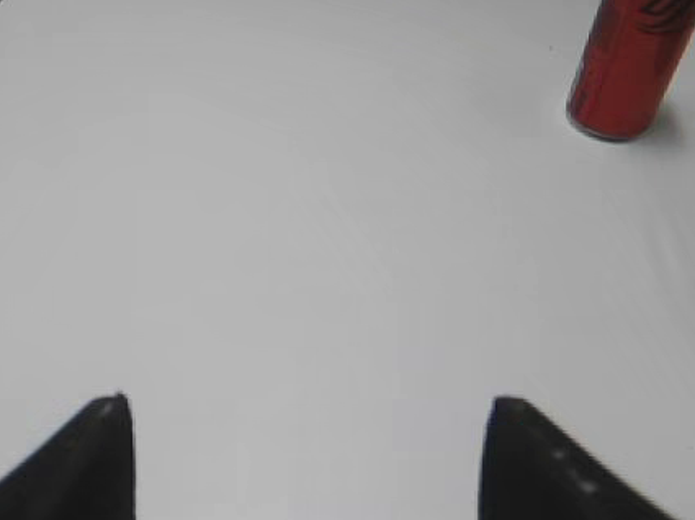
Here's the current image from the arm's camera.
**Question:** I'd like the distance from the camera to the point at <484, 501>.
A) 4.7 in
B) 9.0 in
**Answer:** A

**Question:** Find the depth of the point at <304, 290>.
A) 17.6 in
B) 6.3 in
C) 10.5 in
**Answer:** A

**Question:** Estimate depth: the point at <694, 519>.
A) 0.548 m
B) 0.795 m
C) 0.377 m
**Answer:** C

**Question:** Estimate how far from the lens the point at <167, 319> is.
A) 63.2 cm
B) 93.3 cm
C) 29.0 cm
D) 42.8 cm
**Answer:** D

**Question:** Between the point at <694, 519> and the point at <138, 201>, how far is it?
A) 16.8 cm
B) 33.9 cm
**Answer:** B

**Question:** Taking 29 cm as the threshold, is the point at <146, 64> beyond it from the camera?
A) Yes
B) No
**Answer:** A

